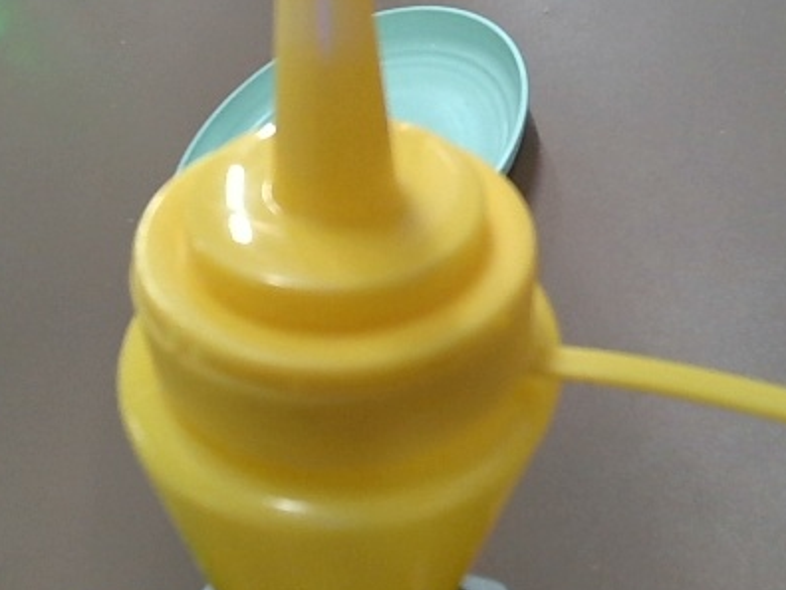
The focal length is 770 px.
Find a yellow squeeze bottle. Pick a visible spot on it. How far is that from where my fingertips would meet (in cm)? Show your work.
Where the fingertips would meet: pixel (373, 547), depth ≈ 16.4 cm
Yellow squeeze bottle: pixel (336, 398), depth ≈ 6.7 cm
Forward = object depth − fingertip depth = 6.7 − 16.4 = -9.7 cm
Right of the fingertips ≈ 0.3 cm
Down from the fingertips ≈ -4.8 cm
Total distance = √(forward² + right² + down²) = √((-9.7)² + 0.3² + (-4.8)²) = 10.8 cm
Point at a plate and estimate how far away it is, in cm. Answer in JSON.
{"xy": [455, 80], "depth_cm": 40.7}
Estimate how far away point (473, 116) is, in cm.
38.7
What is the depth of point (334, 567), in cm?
7.4
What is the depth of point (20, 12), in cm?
73.6
